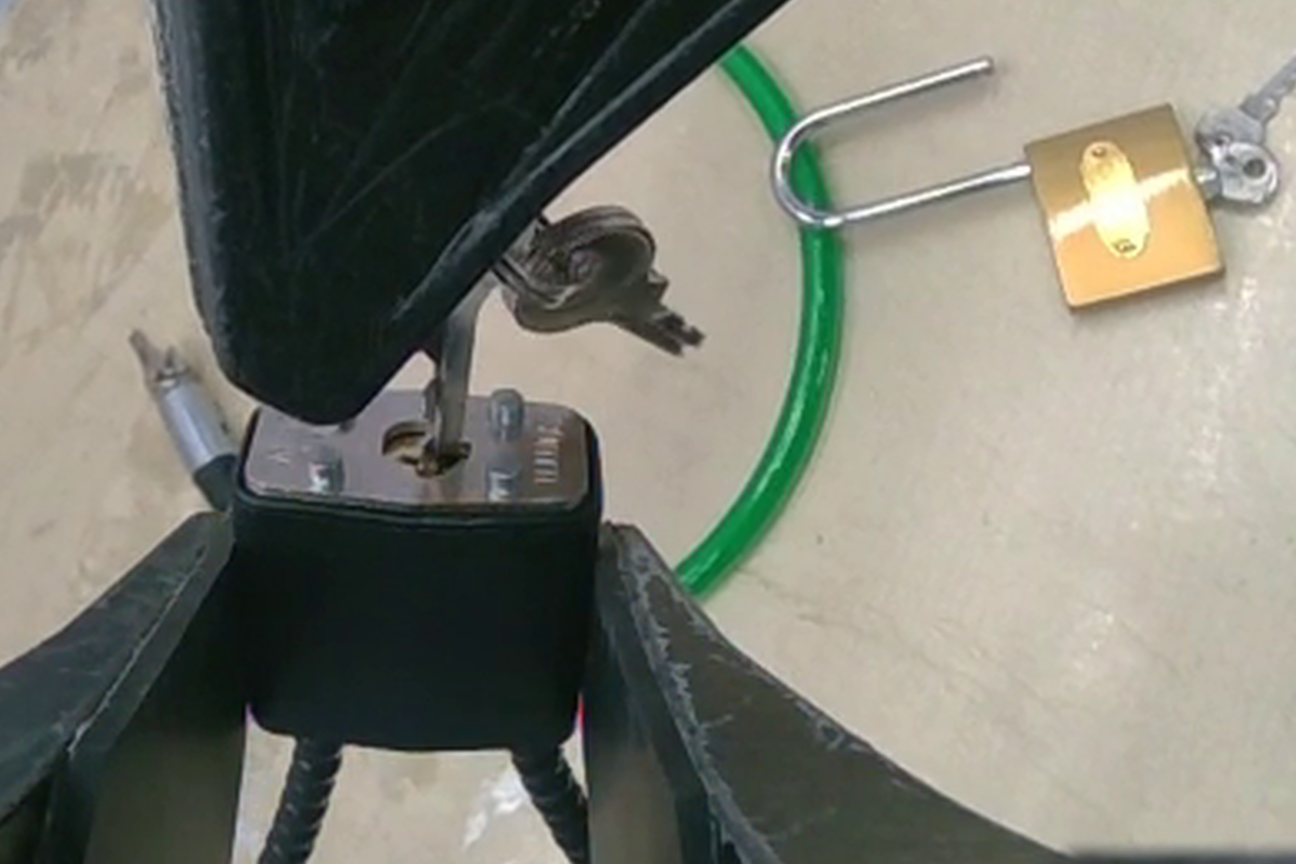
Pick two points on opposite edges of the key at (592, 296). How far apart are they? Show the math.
True size ≈ 1.3 cm
Edges: (531, 327), (653, 266)
Size in pixels = √((653 - 531)² + (327 - 266)²) = 136 px
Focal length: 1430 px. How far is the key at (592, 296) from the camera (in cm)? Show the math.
Distance from the camera = focal length · true size / size in pixels = 1430 · 1.3 / 136 = 13.7 cm
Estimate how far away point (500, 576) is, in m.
0.129
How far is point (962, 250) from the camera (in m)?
0.470
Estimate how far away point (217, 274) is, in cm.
10.5
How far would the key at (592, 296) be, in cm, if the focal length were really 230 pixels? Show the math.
Distance from the camera = focal length · true size / size in pixels = 230 · 1.3 / 136 = 2.2 cm
